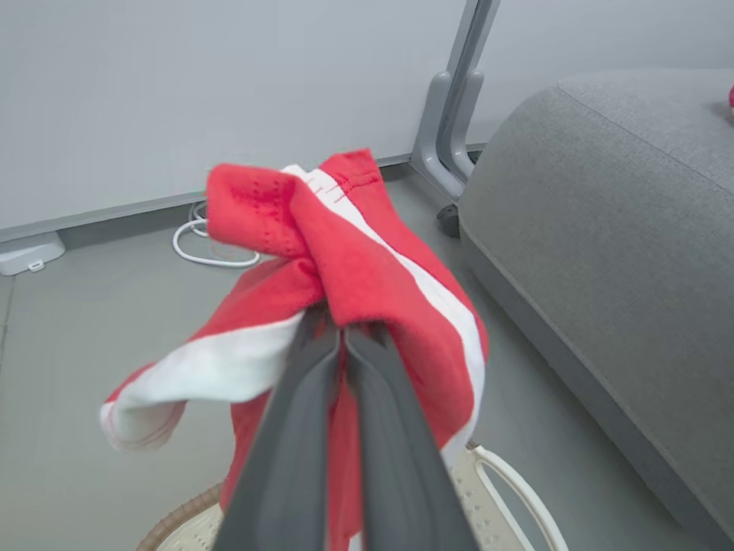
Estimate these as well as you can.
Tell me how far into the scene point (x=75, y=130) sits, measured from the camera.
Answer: roughly 44.2 centimetres
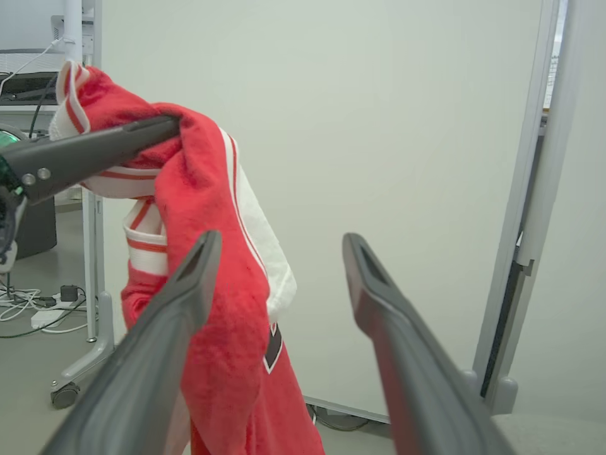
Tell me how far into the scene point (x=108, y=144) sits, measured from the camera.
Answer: roughly 12.9 centimetres
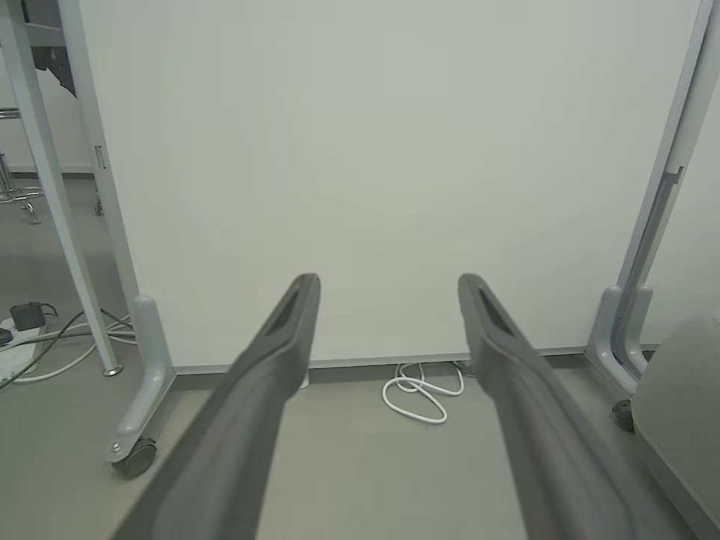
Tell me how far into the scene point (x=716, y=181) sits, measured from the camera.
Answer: roughly 63.6 centimetres
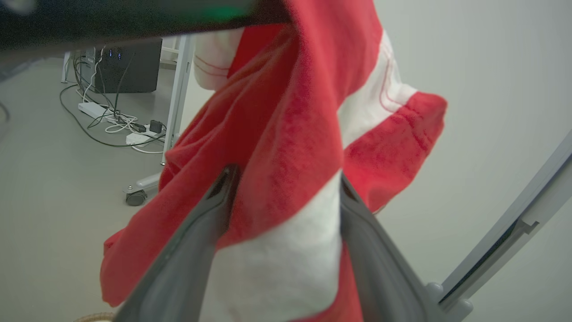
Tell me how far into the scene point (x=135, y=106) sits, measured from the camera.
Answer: roughly 158.0 centimetres
